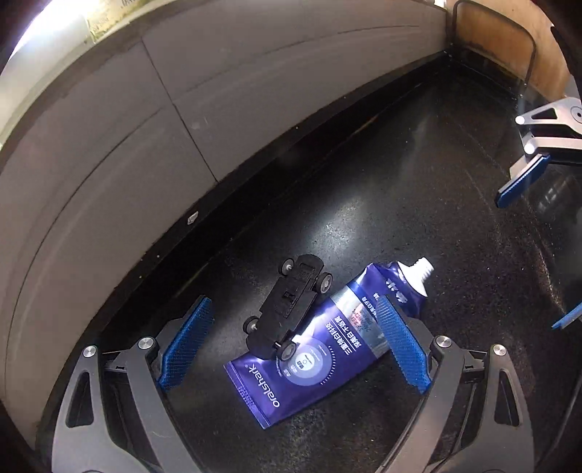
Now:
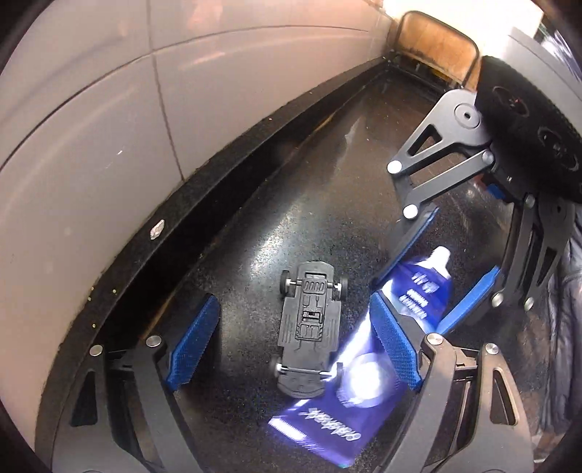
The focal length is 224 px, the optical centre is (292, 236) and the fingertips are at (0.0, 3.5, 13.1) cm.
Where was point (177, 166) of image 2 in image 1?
[210, 173]
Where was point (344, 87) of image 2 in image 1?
[387, 88]
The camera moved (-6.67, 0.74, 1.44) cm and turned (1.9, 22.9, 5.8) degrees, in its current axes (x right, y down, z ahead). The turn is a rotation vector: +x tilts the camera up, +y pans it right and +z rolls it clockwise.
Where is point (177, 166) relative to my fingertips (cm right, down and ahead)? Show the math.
In image 1: (210, 173)
Lens distortion: large, but it mostly cancels out here
Corrected for the turn = (210, 173) rotated by (-1.9, -22.9, -5.8) degrees = (77, 180)
Disparity in x = 77 − 177 = -100 px
Pixels from centre = 77 − 292 = -215 px
Depth = (focal length × move right − pixels from centre × move ahead) ÷ disparity = (224 × (-6.67) − (-215) × 1.44) ÷ (-100) = (-1494.08 − (-309.6)) ÷ (-100) = -1184.48 ÷ (-100) = 11.8 cm
Right of the camera ≈ -6.9 cm
Down from the camera ≈ -4.2 cm
Offset = (right, down, depth) − fingertips = (-6.9, -4.2, 11.8) − (0.0, 3.5, 13.1) = (-6.9, -7.7, -1.3) cm
Between the fingers? no
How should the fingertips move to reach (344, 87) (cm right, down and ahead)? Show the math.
In image 1: (387, 88)
Lens distortion: too large to triangulate
Depth by eye ≈ 24.1 cm
Right of the camera ≈ 6.8 cm
Down from the camera ≈ -19.5 cm
Offset = (right, down, depth) − fingertips = (6.8, -19.5, 24.1) − (0.0, 3.5, 13.1) = (6.8, -23.0, 11.0) cm
Between the fingers? no
